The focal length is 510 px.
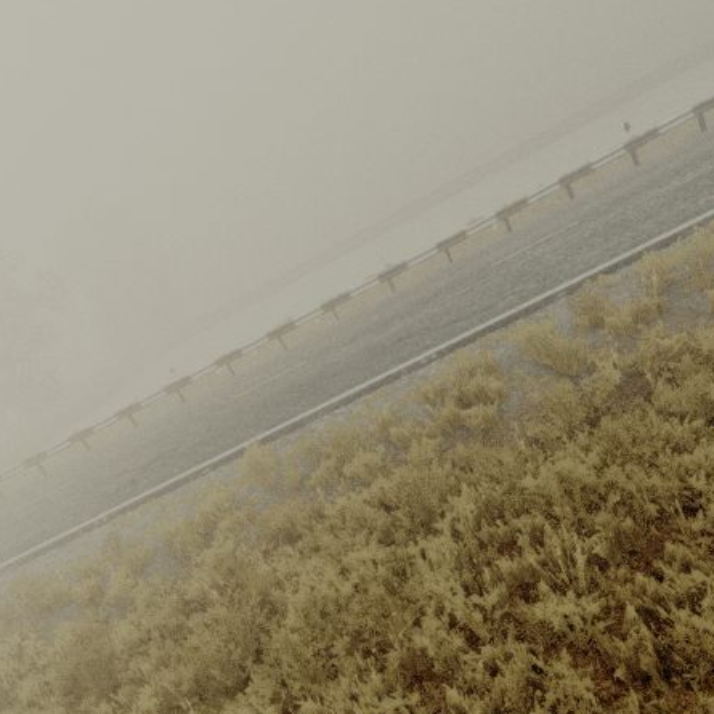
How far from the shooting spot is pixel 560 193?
62.4ft

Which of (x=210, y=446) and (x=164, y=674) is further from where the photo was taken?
(x=210, y=446)

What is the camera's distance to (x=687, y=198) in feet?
36.5

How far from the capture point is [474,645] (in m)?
4.02

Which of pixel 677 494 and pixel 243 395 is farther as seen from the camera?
pixel 243 395

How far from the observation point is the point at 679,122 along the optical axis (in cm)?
1666

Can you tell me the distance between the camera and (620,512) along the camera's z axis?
4.24m

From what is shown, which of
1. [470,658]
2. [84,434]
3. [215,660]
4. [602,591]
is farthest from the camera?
[84,434]

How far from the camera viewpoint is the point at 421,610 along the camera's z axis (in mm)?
4208

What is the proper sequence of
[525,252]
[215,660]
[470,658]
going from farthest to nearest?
[525,252], [215,660], [470,658]

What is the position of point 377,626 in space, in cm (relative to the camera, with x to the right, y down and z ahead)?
(16, 218, 401)

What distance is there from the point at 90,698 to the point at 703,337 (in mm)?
7463

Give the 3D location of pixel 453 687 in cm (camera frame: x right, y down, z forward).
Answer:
(71, 248, 375)

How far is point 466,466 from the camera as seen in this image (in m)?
6.06

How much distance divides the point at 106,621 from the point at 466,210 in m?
34.7

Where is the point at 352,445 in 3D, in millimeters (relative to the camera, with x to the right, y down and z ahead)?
(-94, 1245, 7093)

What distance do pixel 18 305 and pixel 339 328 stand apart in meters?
29.0

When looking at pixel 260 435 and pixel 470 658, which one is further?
pixel 260 435
